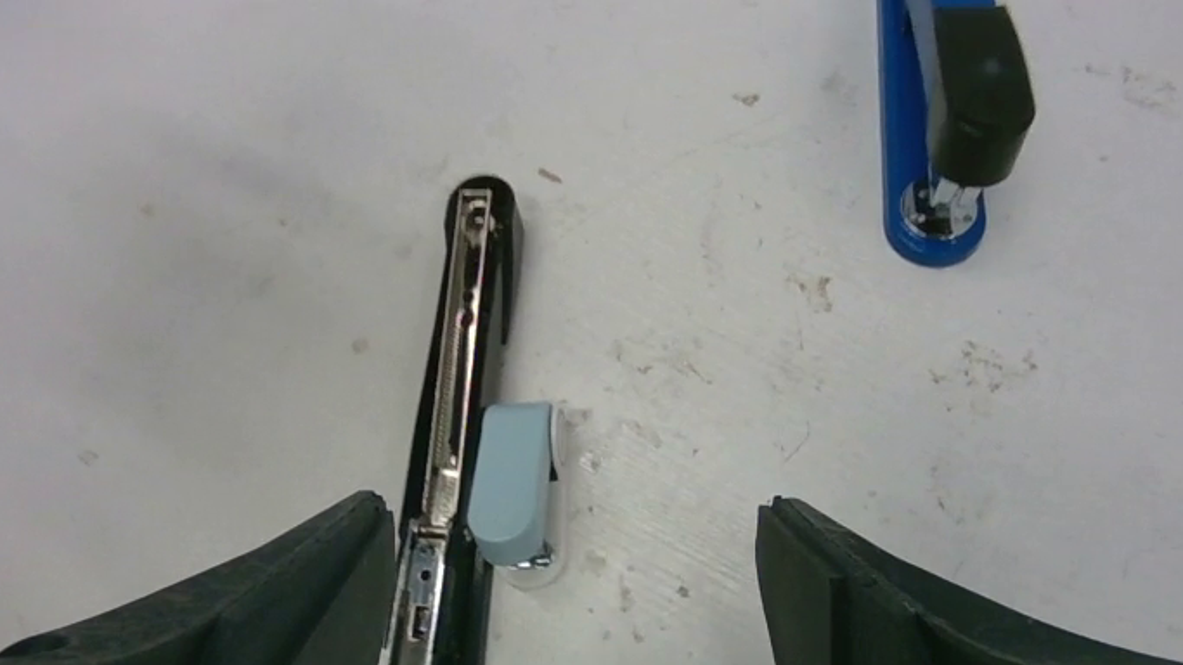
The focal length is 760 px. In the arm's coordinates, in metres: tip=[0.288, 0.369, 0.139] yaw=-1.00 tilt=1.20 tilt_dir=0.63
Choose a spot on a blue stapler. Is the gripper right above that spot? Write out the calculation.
Blue stapler: at (955, 77)
Spot straight below the gripper: (635, 578)
Offset right in the image ≈ 0.115 m
Offset up in the image ≈ 0.152 m
Image right, in the arm's axes = (cos(yaw), sin(yaw)) = (cos(-1.00), sin(-1.00)) = (0.540, -0.841)
Image up, in the arm's axes = (-sin(yaw), cos(yaw)) = (0.841, 0.540)
Move = offset right × image right + offset up × image up = 0.115 × (0.540, -0.841) + 0.152 × (0.841, 0.540) = (0.190, -0.015) m
Goal = tip + move = (0.288, 0.369) + (0.190, -0.015) = (0.478, 0.354) m
Length of the move = √(0.190² + (-0.015)²) = 0.191 m
Lined up (within 0.02 m)? 0.191 ≥ 0.02, so no
